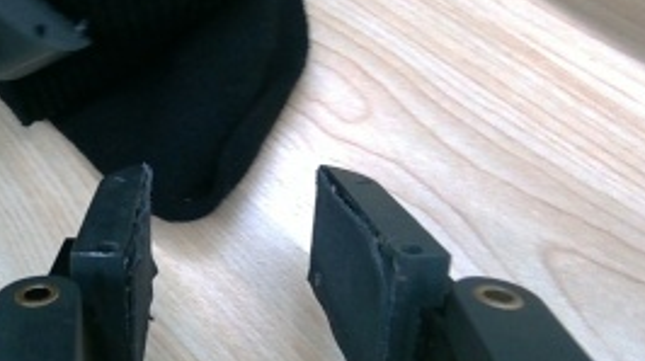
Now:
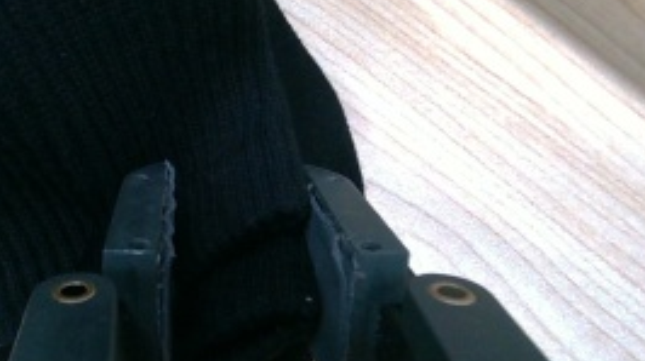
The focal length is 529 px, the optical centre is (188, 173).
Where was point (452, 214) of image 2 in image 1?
[347, 47]
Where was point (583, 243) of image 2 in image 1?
[444, 61]
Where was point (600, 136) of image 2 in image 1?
out of view
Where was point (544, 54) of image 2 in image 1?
out of view
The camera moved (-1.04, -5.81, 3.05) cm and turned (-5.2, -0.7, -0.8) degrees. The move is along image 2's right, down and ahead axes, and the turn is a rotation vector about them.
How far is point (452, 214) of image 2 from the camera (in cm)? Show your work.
Match in image 1: (347, 47)
Lens distortion: small
With the camera's turn undone = (347, 47) rotated by (5.2, 0.7, 0.8) degrees = (360, -3)
Shift in y = -3 - 214 = -217 px
Pixels from centre = -3 - 173 = -176 px
Depth = (focal length * move down - pixels from centre * move ahead) / shift = (529 * (-5.81) - (-176) * 3.05) / (-217) = (-3073.49 - (-536.8)) / (-217) = -2536.69 / (-217) = 11.7 cm
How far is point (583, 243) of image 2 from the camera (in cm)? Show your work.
Match in image 1: (444, 61)
Lens distortion: small
With the camera's turn undone = (444, 61) rotated by (5.2, 0.7, 0.8) degrees = (460, 13)
Shift in y = 13 - 243 = -230 px
Pixels from centre = 13 - 173 = -160 px
Depth = (focal length * move down - pixels from centre * move ahead) / shift = (529 * (-5.81) - (-160) * 3.05) / (-230) = (-3073.49 - (-488)) / (-230) = -2585.49 / (-230) = 11.2 cm
